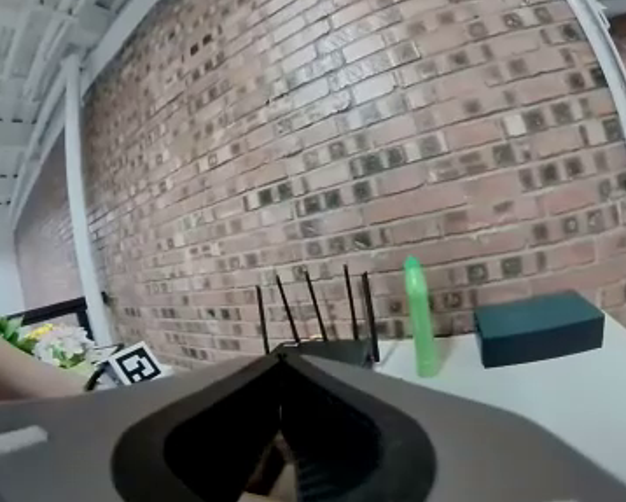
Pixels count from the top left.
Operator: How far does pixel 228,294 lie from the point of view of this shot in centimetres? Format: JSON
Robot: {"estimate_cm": 87.9}
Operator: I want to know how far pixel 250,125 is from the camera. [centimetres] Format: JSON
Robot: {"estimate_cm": 73.4}
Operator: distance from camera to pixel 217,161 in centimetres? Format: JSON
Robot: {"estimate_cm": 80.9}
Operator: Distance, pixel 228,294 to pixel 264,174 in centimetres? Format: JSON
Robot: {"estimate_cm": 43.0}
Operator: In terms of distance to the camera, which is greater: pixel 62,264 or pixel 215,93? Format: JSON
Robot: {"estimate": "pixel 62,264"}
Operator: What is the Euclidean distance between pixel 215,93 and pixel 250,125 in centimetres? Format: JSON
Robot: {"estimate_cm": 20.6}
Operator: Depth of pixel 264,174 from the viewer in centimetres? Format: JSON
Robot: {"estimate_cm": 74.2}
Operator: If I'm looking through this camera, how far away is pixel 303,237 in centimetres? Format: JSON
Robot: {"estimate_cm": 72.6}
